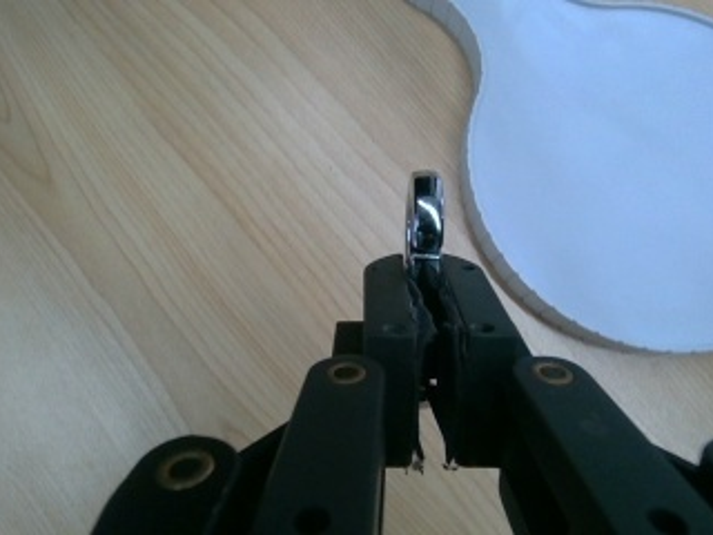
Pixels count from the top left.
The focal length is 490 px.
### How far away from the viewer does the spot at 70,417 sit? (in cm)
Its depth is about 20.5 cm.

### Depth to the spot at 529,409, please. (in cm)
I'd estimate 6.5 cm.

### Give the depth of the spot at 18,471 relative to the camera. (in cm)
About 20.1 cm from the camera.

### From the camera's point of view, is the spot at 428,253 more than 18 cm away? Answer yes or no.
no

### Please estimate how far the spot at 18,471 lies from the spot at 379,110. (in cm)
~21.9 cm

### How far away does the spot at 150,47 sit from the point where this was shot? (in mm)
Depth: 246 mm.

